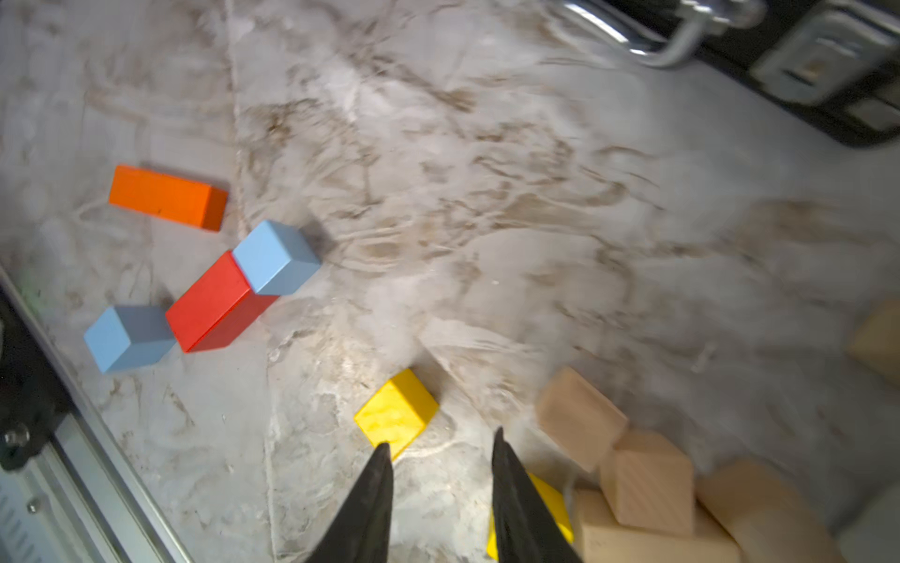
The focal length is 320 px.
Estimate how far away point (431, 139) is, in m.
0.197
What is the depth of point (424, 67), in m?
0.201
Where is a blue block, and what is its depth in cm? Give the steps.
Location: (129, 338)
Edge pixels: (124, 306), (135, 367)
Apparent size = sqrt((135 - 124)**2 + (367 - 306)**2) = 62 px
True size ~ 4.0 cm
Depth = focal length * true size / apparent size = 320 * 4.0 / 62 = 20.6 cm
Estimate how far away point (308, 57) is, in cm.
22.0
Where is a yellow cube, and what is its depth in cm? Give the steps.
Location: (392, 419)
Edge pixels: (376, 392), (419, 434)
Apparent size = sqrt((419 - 376)**2 + (434 - 392)**2) = 60 px
True size ~ 2.9 cm
Depth = focal length * true size / apparent size = 320 * 2.9 / 60 = 15.5 cm
